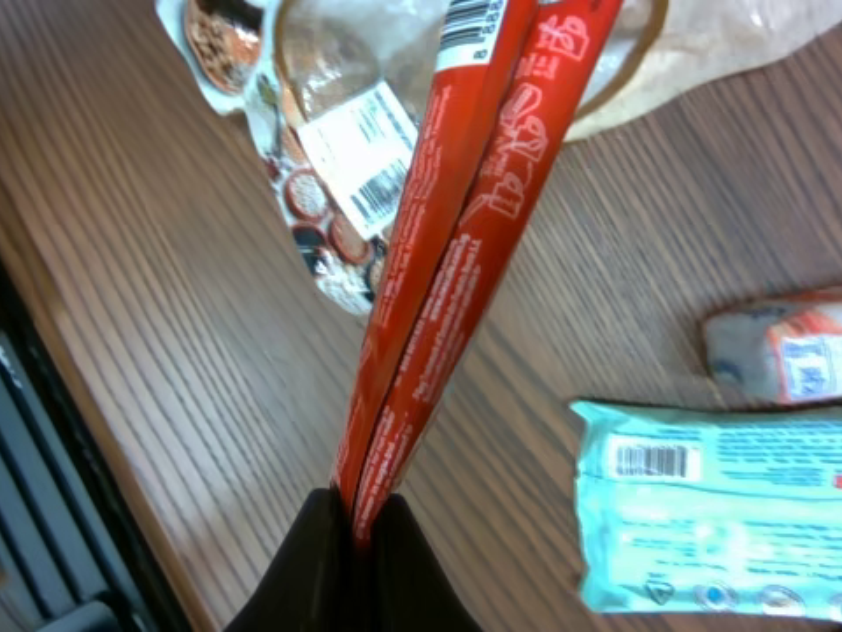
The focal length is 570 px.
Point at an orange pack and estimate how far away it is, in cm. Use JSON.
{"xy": [832, 343], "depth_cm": 16.2}
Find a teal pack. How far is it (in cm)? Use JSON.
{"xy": [753, 515], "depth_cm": 19.6}
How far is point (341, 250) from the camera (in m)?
0.224
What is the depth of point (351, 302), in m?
0.228
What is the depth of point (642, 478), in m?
0.207
